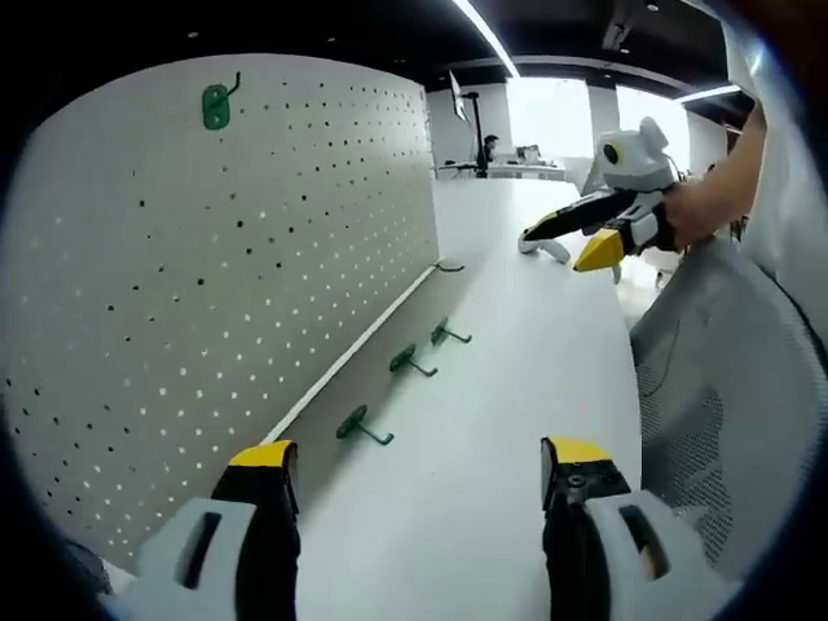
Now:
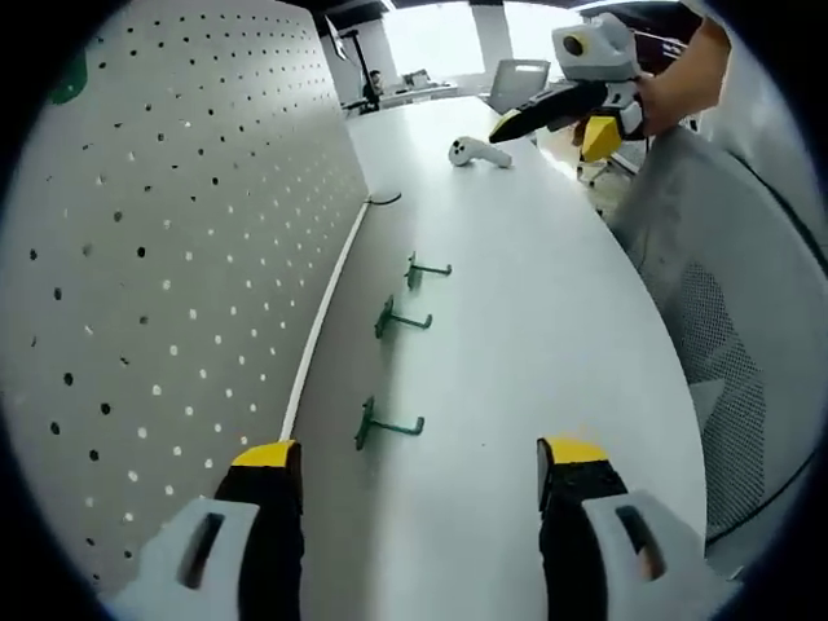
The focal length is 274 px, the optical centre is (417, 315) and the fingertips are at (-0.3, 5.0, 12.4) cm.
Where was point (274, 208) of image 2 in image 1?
[349, 252]
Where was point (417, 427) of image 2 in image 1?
[386, 439]
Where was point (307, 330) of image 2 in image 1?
[330, 362]
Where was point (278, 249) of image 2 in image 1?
[342, 282]
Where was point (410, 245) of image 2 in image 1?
[451, 311]
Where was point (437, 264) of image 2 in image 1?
[462, 332]
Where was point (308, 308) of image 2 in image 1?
[339, 344]
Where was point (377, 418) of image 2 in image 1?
[363, 423]
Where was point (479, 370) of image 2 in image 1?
[453, 419]
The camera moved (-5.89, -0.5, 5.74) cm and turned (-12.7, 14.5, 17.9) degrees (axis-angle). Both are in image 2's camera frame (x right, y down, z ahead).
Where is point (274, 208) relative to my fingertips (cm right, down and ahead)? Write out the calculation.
In image 1: (349, 252)
Lens distortion: too large to triangulate
Estimated depth ≈ 20.4 cm
Right of the camera ≈ -12.5 cm
Down from the camera ≈ -9.4 cm
Offset = (right, down, depth) - fingertips = (-12.5, -9.4, 20.4) - (-0.3, 5.0, 12.4) = (-12.2, -14.4, 8.0) cm
Would the fingertips close on that exact spot? no
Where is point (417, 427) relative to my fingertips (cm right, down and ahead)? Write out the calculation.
In image 1: (386, 439)
Lens distortion: small
With the camera's turn undone = (386, 439) rotated by (12.7, -14.5, -17.9) degrees = (349, 390)
Shift in x = 349 - 417 = -68 px
Pixels from centre = 349 - 417 = -68 px
Depth = (focal length * move right - pixels from centre * move ahead) / shift = (274 * (-5.89) - (-68) * 5.74) / (-68) = (-1613.86 - (-390.32)) / (-68) = -1223.54 / (-68) = 18.0 cm
Right of the camera ≈ 0.0 cm
Down from the camera ≈ 7.8 cm
Offset = (right, down, depth) - fingertips = (0.0, 7.8, 18.0) - (-0.3, 5.0, 12.4) = (0.3, 2.8, 5.6) cm
Would the fingertips close on that exact spot? no
